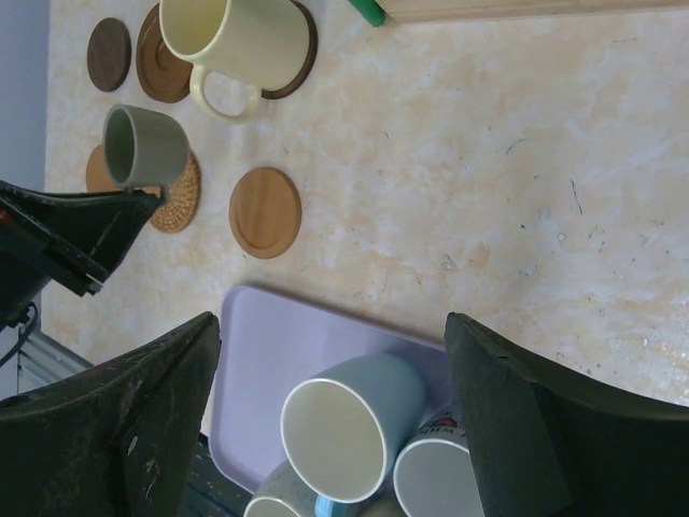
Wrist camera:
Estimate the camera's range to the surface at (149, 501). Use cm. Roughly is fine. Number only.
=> 9
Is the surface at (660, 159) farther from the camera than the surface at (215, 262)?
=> No
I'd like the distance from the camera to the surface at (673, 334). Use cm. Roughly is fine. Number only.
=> 26
